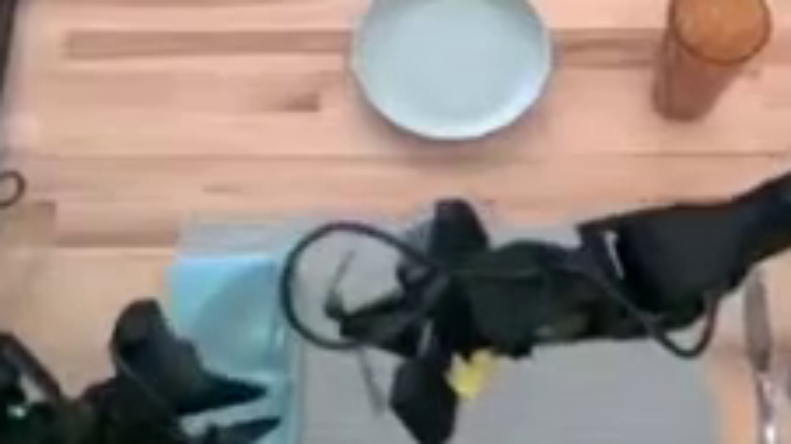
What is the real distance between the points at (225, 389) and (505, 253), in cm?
26.7
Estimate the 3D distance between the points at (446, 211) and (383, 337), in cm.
10.6
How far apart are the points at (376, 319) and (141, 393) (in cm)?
17.8
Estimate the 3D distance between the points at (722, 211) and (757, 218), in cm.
2.3
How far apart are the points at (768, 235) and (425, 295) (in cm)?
22.3
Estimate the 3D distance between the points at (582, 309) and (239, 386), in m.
0.284
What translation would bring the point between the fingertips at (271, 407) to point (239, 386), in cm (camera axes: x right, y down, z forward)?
-2.3, -1.8, -0.8
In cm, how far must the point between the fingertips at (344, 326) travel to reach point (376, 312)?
3.3
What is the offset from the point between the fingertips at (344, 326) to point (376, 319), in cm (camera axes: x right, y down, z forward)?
2.5, -1.1, -2.5
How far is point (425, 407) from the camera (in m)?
0.739
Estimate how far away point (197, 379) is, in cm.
74.8
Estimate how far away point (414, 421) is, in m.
0.748
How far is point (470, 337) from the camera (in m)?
0.785
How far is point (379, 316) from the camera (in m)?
0.841
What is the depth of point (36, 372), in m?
0.711
